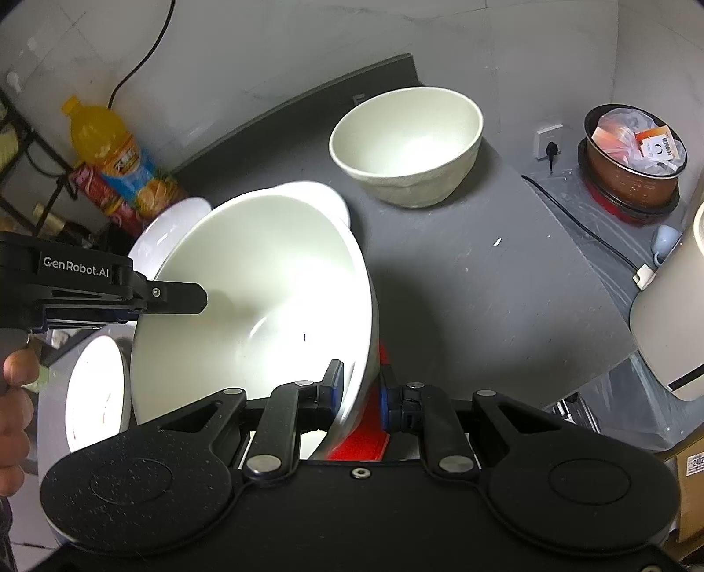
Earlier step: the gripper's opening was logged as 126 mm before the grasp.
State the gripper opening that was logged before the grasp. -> The gripper opening was logged as 126 mm.
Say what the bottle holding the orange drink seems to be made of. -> Clear plastic
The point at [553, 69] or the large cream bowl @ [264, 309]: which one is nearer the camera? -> The large cream bowl @ [264, 309].
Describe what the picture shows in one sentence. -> A black gripper holds a large cream bowl over a grey table, with another cream bowl behind it, a bottle of orange drink to the left and a brown pot to the right.
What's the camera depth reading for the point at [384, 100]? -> 32.1 cm.
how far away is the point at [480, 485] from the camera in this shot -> 4.9 cm.
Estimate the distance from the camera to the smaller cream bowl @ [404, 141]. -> 34.3 cm.
